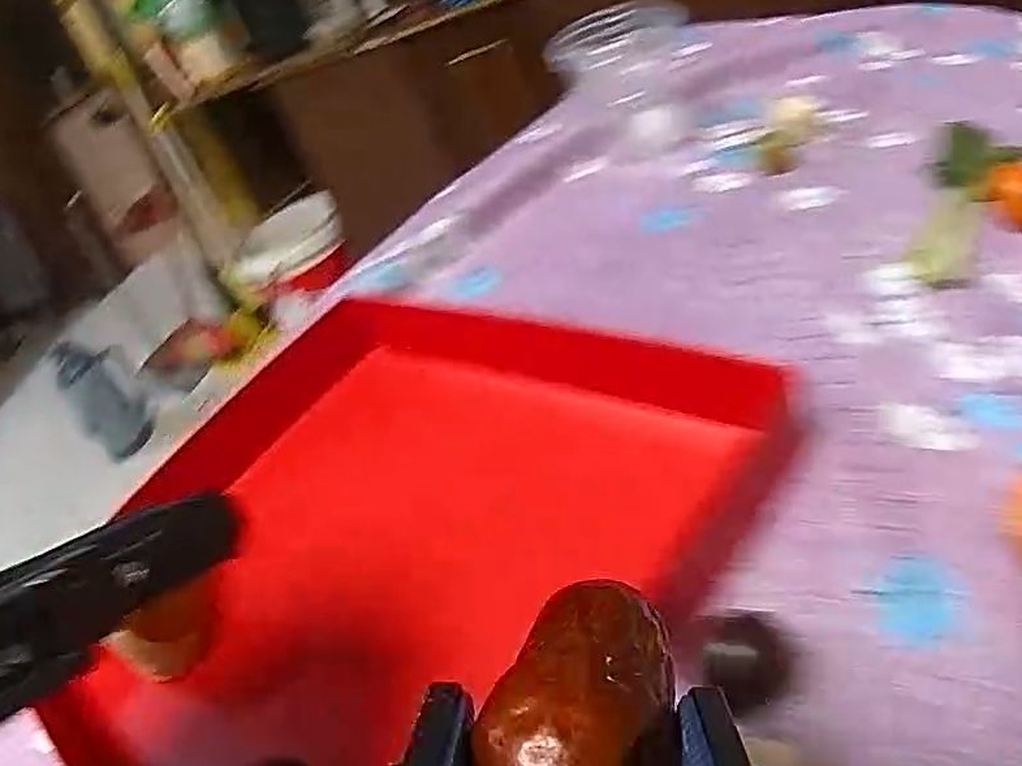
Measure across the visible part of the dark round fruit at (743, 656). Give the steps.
Physical span: about 2.8 cm
Opposite edges: (706, 619), (785, 697)
Span in the image = sqrt((785 - 706)^2 + (697 - 619)^2) = 111 px
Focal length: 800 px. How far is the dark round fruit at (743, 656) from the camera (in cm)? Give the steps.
Distance = focal length * physical span / span in the image = 800 * 2.8 / 111 = 20.2 cm
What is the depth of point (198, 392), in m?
2.096
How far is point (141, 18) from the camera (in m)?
1.497
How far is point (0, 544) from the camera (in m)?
1.951
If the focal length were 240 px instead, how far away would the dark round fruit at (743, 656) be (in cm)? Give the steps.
Distance = focal length * physical span / span in the image = 240 * 2.8 / 111 = 6.1 cm
